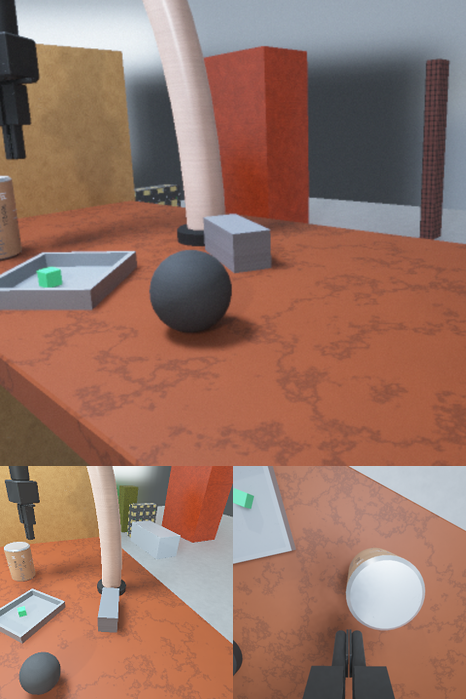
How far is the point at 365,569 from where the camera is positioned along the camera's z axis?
0.166 meters

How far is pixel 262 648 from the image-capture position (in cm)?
31.4

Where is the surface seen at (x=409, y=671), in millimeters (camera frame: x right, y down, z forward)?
(103, 152, 319)

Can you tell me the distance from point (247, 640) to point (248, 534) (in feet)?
0.564

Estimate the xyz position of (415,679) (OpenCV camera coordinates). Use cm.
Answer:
(11.3, 16.8, 32.3)

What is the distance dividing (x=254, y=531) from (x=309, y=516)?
0.272ft

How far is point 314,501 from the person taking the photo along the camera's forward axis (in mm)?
256

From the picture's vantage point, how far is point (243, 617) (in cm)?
30.1

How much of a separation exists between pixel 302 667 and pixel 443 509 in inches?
38.33

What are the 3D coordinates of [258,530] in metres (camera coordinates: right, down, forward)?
(-0.129, -0.074, 0.264)

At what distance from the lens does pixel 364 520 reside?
0.261 m

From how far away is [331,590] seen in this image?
0.940 ft

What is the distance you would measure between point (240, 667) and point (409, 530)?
35.8 cm

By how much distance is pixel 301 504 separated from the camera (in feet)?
0.844

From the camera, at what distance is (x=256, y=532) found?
26.4 cm

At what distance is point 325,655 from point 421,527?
251 millimetres

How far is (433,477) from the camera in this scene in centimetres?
90.5
